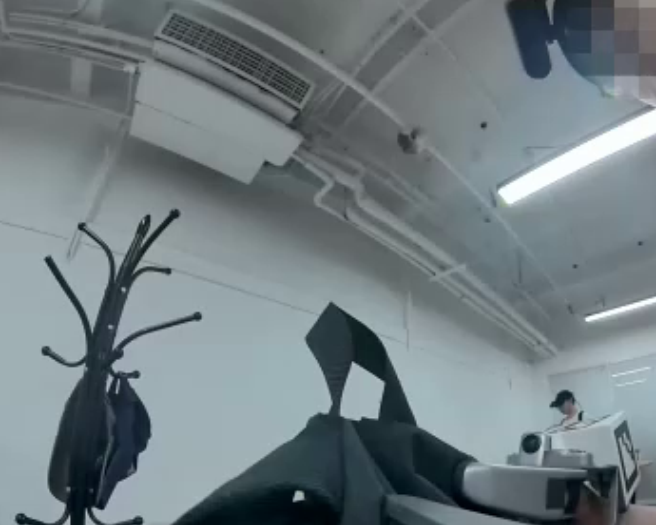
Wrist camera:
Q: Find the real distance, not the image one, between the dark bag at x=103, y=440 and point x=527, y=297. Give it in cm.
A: ~475.5 centimetres.
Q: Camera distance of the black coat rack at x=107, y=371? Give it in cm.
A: ~48.7 centimetres.
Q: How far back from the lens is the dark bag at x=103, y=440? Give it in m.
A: ~0.427 metres.
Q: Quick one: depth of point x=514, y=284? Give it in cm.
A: ~366.3 centimetres.
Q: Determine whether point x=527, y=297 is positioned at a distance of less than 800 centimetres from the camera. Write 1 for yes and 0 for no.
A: 1
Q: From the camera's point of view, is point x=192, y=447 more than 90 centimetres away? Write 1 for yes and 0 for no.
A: 1
